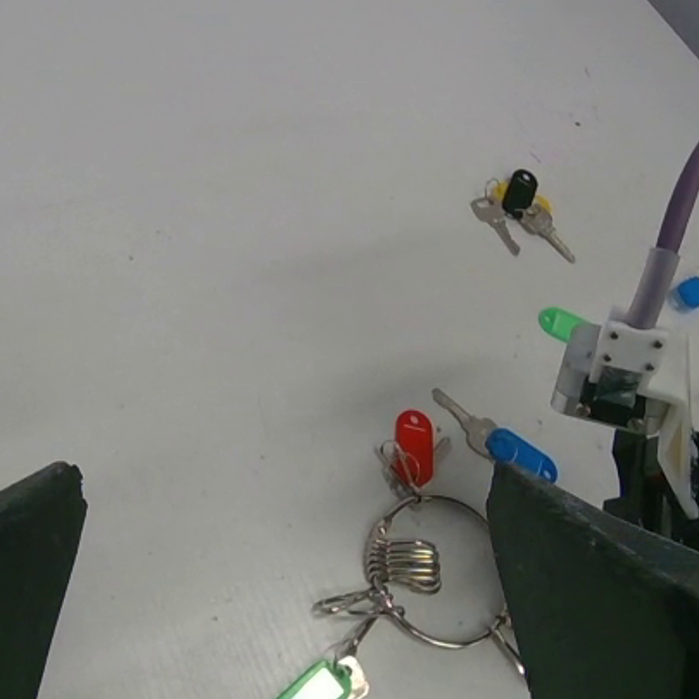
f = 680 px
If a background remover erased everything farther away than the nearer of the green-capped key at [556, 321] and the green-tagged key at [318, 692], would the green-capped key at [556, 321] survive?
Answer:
no
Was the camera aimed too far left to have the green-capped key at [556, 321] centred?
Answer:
yes
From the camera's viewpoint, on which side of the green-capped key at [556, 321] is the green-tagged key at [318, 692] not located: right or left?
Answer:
right
